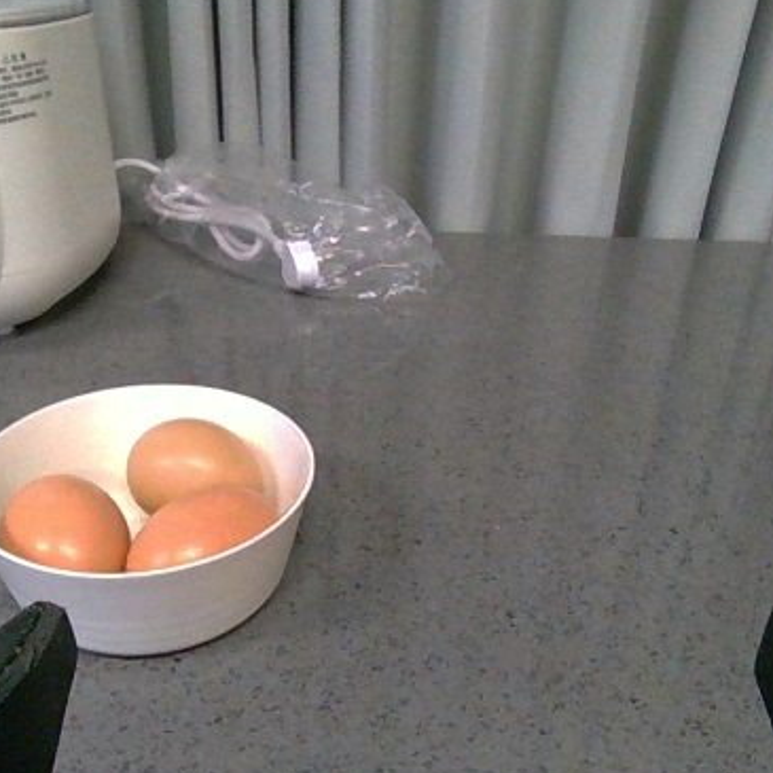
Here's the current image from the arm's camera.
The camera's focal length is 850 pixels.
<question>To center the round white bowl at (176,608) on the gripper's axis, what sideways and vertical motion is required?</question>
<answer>5.6 centimetres left / 10.4 centimetres down</answer>
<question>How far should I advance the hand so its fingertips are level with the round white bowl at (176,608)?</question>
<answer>12.1 centimetres</answer>
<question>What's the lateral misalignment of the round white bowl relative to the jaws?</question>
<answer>5.6 centimetres left</answer>
